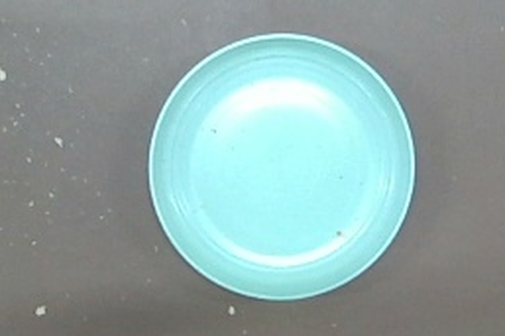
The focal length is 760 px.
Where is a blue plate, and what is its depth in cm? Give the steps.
Pixel: (281, 156)
Endpoints: (188, 260), (375, 73)
Apparent size = sqrt((375 - 188)^2 + (260 - 73)^2) = 264 px
Actual size ≈ 19.9 cm
Distance from the camera = focal length * actual size / apparent size = 760 * 19.9 / 264 = 57.3 cm
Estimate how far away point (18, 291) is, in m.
0.602
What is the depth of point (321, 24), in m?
0.576
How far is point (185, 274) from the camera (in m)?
0.604
